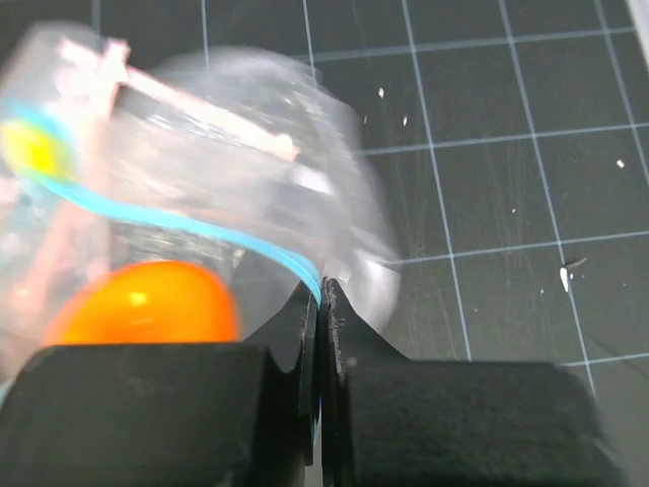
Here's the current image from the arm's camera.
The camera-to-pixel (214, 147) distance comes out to 14.5 inches.
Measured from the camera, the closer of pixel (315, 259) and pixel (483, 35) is pixel (315, 259).
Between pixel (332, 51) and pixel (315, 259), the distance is 8.4 inches.
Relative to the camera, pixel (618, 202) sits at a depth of 14.9 inches.
